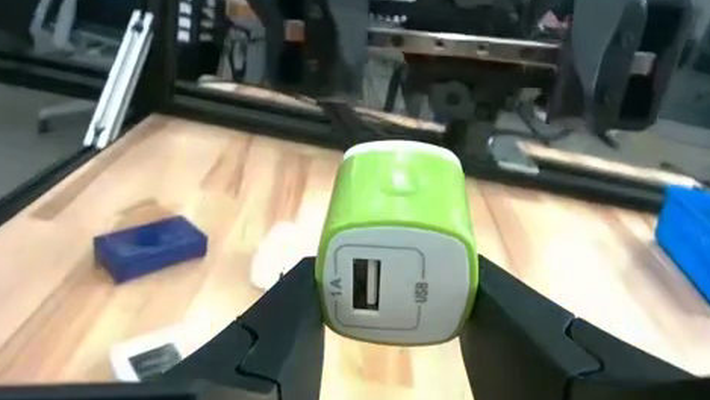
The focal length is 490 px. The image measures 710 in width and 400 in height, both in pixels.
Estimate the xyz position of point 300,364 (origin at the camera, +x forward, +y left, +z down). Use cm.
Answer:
(7.4, 0.8, 2.5)

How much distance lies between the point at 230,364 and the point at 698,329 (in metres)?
0.44

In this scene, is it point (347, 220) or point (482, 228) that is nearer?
point (347, 220)

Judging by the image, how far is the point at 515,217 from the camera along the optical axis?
50.2cm

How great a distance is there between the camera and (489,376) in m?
0.08

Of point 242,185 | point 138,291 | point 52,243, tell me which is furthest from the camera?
point 242,185

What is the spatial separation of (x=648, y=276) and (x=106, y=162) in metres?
0.50

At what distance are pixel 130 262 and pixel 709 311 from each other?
45.7 cm

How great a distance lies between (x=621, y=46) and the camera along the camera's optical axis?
0.620 ft

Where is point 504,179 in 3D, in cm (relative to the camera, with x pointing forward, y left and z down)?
(57.2, -17.4, -2.4)

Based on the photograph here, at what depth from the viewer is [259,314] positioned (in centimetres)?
7.7

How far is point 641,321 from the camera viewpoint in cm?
38.0

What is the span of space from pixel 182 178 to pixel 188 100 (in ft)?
0.52

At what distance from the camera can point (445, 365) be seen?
0.29m

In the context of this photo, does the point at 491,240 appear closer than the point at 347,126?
Yes

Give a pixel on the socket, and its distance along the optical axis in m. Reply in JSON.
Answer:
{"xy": [379, 291], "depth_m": 0.092}

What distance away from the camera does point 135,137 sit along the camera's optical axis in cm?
48.5

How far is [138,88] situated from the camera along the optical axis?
0.53 m
